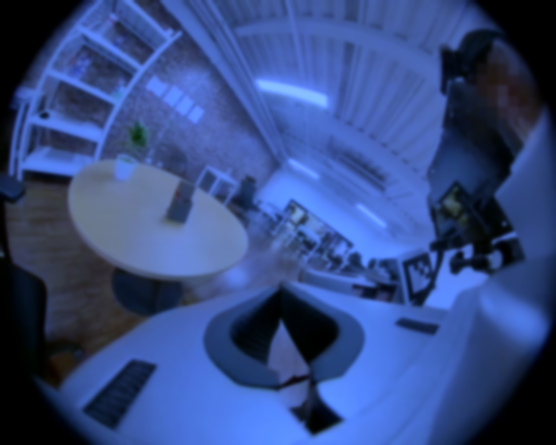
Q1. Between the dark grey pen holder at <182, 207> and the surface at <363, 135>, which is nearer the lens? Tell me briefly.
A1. The dark grey pen holder at <182, 207>.

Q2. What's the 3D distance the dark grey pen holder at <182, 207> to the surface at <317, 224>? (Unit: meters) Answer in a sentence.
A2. My estimate is 4.62 m.

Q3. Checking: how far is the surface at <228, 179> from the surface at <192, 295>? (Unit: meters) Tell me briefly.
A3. Estimated: 2.71 m.

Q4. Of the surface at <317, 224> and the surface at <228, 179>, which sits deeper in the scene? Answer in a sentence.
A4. The surface at <317, 224> lies farther out.

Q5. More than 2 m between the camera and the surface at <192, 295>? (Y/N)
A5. N

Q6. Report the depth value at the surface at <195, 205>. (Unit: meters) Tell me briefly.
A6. Around 0.72 m.

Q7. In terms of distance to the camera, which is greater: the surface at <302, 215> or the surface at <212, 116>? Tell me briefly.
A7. The surface at <302, 215>, by depth.

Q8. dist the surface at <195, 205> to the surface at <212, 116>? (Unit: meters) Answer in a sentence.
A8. I'd say 2.46 m.

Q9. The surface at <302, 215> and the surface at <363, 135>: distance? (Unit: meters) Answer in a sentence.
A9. It's about 3.27 m.

